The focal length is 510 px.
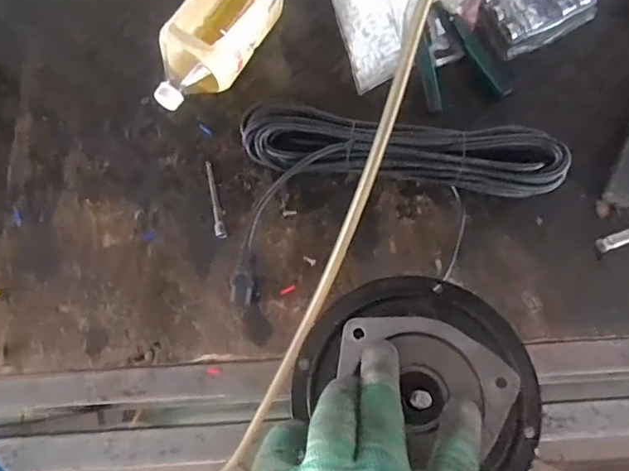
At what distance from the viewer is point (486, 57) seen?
25.79 inches

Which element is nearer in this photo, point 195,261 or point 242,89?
point 195,261

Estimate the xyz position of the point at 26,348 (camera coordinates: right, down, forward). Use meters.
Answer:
(-0.320, 0.126, 0.553)

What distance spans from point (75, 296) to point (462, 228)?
18.00 inches

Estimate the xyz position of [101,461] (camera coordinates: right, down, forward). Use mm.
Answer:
(-230, 244, 539)

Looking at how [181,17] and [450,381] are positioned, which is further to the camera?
[181,17]

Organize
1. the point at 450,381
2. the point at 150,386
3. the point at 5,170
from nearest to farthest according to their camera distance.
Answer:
the point at 450,381, the point at 150,386, the point at 5,170

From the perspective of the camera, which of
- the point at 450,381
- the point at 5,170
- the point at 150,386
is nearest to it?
the point at 450,381

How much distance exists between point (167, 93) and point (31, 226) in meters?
0.228

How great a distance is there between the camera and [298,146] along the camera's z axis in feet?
1.901

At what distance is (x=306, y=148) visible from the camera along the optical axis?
1.900 ft

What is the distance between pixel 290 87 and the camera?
65.7cm

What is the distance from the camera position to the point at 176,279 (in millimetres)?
583

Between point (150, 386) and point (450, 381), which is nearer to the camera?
point (450, 381)

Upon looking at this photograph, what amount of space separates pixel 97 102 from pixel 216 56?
0.177 meters

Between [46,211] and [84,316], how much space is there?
0.140 metres

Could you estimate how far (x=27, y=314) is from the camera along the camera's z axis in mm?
564

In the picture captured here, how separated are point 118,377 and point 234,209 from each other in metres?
0.229

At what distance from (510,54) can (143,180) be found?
498 mm

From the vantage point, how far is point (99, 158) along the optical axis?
2.043 ft

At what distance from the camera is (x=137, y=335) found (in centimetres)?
56.3

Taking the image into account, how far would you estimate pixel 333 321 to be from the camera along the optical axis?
31.6 cm

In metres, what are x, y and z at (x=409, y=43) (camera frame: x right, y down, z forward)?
(0.059, -0.119, 0.315)
